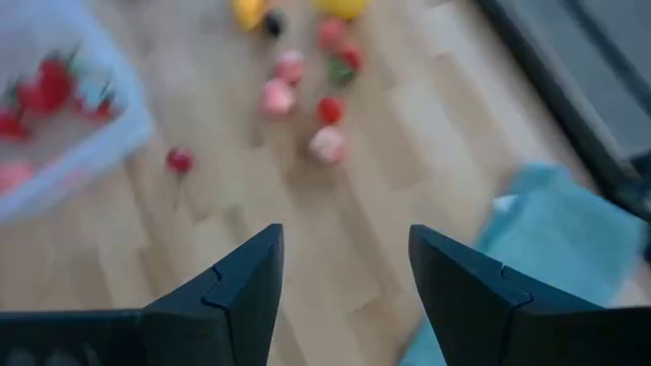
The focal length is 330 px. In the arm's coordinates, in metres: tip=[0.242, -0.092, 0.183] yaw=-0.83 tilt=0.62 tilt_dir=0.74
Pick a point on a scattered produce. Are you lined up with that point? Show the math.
Scattered produce: pixel (328, 145)
Where the gripper would land if lowered straight down: (336, 258)
Gap right in the picture ≈ -0.007 m
Gap up in the picture ≈ 0.097 m
Picture right, in the arm's axes = (cos(yaw), sin(yaw)) = (cos(-0.83), sin(-0.83)) = (0.675, -0.738)
Picture up, in the arm's axes = (-sin(yaw), cos(yaw)) = (0.738, 0.675)
Move = gap right × picture right + gap up × picture up = -0.007 × (0.675, -0.738) + 0.097 × (0.738, 0.675) = (0.067, 0.071) m
Goal = tip + move = (0.242, -0.092) + (0.067, 0.071) = (0.309, -0.021) m
Length of the move = √(0.067² + 0.071²) = 0.098 m
Lined up (within 0.02 m)? 0.098 ≥ 0.02, so no
